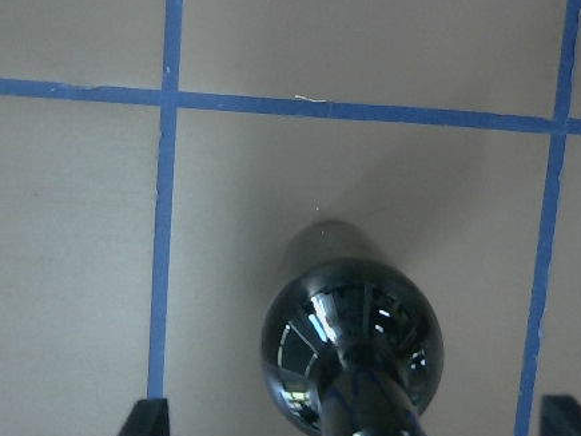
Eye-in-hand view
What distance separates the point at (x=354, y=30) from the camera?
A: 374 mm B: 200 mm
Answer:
A
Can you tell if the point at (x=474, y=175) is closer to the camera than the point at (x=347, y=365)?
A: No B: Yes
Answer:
A
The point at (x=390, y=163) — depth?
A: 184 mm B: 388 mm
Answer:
B
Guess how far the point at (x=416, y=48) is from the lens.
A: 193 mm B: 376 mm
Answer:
B
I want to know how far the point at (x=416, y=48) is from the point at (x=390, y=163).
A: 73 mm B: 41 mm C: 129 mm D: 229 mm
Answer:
A
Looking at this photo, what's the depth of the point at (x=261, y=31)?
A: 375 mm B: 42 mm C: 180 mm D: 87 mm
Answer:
A
